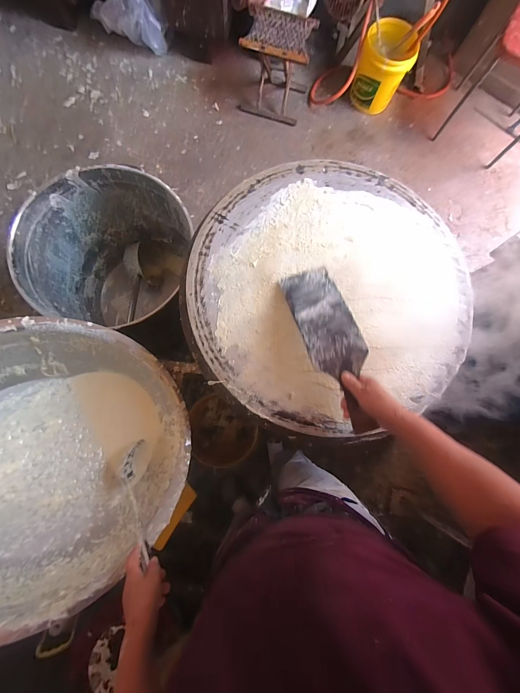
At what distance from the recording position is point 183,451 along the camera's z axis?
2.188 feet

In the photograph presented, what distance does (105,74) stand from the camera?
148.1cm

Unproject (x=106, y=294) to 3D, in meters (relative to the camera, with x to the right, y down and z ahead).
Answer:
(-0.703, -0.238, 1.272)

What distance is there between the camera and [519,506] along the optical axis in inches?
11.78

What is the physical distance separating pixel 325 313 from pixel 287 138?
1.479m

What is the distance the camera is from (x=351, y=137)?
1.546 m

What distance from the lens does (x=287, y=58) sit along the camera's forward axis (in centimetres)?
124.2

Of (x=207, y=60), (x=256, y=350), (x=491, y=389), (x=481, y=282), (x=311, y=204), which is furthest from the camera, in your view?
(x=207, y=60)

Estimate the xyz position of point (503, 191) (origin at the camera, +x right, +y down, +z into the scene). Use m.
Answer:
(1.420, -0.901, 1.615)

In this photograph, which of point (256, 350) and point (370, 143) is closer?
point (256, 350)

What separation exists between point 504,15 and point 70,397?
253.8 centimetres

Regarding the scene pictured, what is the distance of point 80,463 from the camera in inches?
27.41

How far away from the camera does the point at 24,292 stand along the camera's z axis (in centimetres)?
76.0

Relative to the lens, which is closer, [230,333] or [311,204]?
[230,333]

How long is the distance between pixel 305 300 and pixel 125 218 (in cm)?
91.3

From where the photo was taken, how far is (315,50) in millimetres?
1469

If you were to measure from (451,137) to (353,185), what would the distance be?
5.262 ft

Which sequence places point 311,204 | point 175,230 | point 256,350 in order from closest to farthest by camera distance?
point 256,350 < point 311,204 < point 175,230

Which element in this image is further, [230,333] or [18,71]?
[18,71]

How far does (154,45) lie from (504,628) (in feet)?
7.604

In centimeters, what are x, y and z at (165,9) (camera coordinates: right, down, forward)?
(-46.5, -166.6, 136.8)

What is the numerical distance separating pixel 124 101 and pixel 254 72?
747 millimetres

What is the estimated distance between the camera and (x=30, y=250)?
2.783ft
